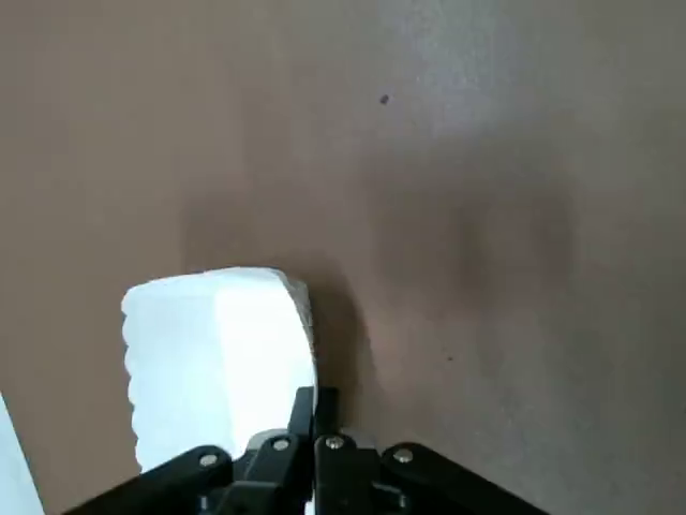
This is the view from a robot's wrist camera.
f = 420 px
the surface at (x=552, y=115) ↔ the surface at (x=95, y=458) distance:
0.309m
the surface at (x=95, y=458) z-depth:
0.259m
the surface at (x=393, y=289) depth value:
0.165m
